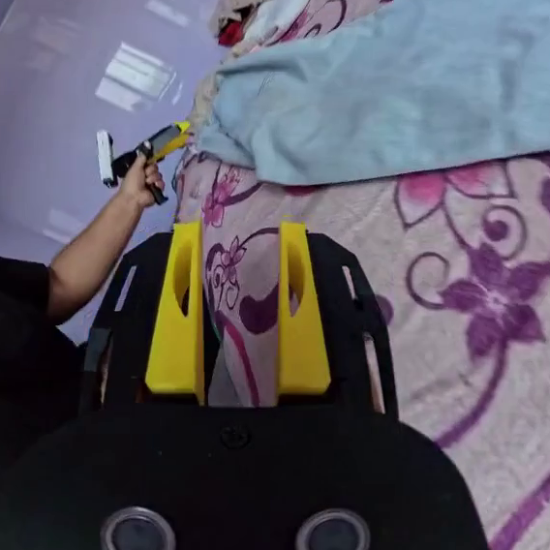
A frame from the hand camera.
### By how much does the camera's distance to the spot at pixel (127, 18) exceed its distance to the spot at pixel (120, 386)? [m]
around 1.41m

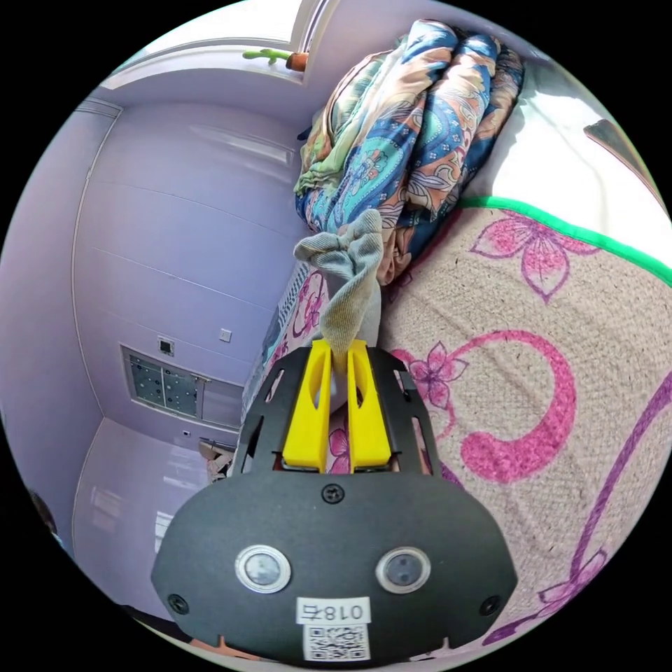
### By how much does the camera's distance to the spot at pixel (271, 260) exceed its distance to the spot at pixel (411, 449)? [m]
around 1.22m

